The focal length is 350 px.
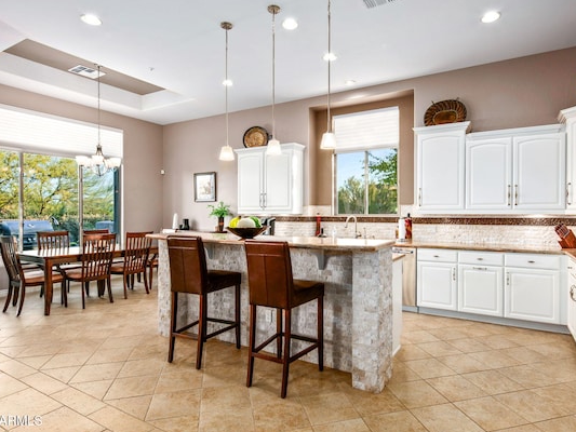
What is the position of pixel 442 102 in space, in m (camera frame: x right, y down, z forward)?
(2.05, -1.51, 4.52)

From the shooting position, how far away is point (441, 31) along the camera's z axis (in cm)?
354

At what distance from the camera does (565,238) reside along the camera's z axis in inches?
144

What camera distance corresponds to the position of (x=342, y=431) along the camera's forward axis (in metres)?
2.05

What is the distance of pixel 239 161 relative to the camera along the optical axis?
6057 mm

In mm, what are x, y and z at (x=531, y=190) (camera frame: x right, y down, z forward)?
(2730, -285, 3779)

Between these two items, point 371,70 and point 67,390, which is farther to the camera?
point 371,70

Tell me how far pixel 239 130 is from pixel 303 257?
417cm

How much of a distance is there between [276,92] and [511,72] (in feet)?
10.6

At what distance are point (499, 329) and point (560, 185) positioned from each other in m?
1.70

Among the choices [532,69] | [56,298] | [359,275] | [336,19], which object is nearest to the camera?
[359,275]

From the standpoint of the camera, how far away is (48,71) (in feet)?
17.5

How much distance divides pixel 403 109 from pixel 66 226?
588 cm

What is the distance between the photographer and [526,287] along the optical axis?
3.61m

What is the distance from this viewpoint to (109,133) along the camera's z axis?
22.2 feet

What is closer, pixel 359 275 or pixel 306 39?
pixel 359 275

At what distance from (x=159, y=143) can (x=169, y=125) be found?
421mm

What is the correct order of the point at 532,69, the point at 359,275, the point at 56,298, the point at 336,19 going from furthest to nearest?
the point at 56,298 > the point at 532,69 > the point at 336,19 > the point at 359,275

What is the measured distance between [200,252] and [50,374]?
4.91 ft

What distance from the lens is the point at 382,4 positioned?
3.12 meters

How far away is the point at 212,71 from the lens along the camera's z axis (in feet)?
15.8

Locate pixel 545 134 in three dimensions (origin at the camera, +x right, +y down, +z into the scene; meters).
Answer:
(2.84, -0.90, 3.70)

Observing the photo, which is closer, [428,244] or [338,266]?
[338,266]
